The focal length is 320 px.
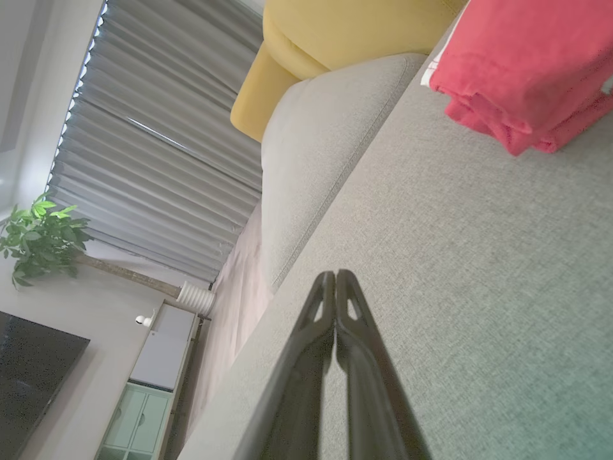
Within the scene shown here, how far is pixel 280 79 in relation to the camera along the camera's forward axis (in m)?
2.560

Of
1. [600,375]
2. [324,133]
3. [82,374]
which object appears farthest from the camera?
[82,374]

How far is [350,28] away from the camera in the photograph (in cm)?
73.6

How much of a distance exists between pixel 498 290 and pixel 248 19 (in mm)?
3723

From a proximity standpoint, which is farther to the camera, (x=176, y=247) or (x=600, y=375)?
(x=176, y=247)

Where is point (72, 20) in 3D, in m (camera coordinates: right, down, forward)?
(-2.089, -1.875, 3.018)

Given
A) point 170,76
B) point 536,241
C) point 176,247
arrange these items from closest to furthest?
point 536,241, point 170,76, point 176,247

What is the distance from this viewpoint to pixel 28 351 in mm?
2275

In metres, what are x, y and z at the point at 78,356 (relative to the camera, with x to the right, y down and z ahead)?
(-1.737, 0.969, 2.429)

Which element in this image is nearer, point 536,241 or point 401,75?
point 536,241

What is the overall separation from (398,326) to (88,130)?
4.076 m

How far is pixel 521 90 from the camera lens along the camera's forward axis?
0.386ft

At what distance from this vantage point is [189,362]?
2.951 meters

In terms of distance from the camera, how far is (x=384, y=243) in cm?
24.2

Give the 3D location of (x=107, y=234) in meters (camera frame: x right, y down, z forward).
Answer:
(-2.301, 0.056, 3.824)

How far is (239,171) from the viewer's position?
3726 mm

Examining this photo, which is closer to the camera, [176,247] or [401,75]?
[401,75]

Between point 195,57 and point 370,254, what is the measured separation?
3637 millimetres

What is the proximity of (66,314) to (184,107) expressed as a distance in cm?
222.5

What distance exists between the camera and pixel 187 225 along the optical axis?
3898mm

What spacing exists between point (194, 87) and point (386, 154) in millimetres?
3532

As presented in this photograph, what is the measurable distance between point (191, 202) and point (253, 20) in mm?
1981

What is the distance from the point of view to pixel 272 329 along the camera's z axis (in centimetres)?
37.5
